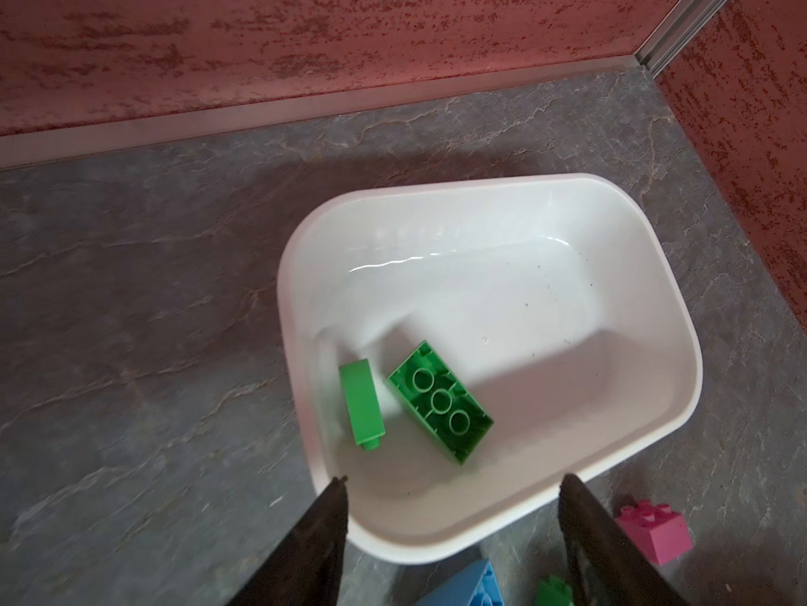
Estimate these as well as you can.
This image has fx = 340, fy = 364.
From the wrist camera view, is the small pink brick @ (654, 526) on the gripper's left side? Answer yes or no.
No.

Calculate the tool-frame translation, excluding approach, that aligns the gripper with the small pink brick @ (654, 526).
Shift 131 mm right and 132 mm down.

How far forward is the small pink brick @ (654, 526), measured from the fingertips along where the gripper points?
72 mm ahead.

